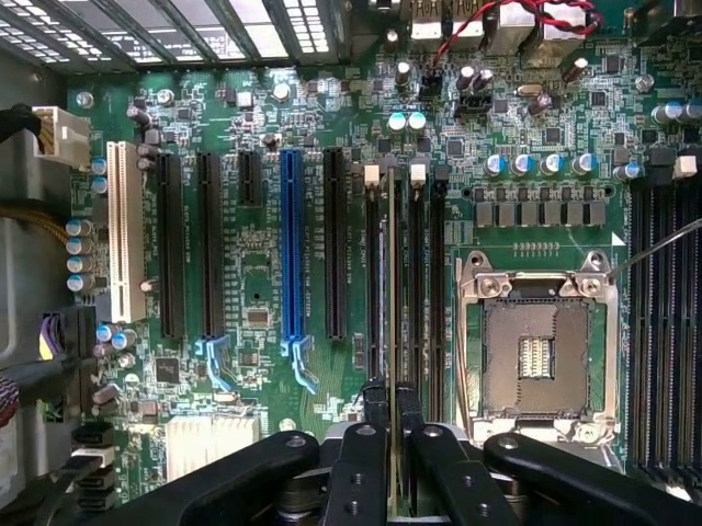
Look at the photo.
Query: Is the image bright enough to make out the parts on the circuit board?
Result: Yes, it is well lit
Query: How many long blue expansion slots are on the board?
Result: One
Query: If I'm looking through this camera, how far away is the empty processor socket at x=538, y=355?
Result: 0.206 metres
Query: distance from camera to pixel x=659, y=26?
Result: 0.184 metres
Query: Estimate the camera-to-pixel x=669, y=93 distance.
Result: 0.199 metres
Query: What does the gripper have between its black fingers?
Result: A thin, flat piece seen edge-on
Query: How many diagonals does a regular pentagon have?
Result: Five
